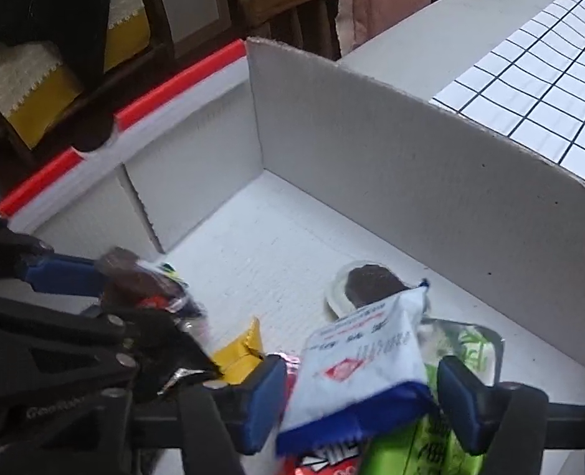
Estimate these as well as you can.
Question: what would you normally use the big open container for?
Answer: It's for holding or storing small items.

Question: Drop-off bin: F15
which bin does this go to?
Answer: Bin F15

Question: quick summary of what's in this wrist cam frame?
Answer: A black gripper is over a white-walled box holding a few colourful packets and a round item with a dark centre.

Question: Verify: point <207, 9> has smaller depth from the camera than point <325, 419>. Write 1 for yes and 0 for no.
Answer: 0

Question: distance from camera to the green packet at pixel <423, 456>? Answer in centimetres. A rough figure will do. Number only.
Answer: 12

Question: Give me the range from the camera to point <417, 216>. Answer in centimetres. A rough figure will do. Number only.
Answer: 25

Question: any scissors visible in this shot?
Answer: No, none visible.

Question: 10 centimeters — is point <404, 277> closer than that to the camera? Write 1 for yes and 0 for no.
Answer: 0

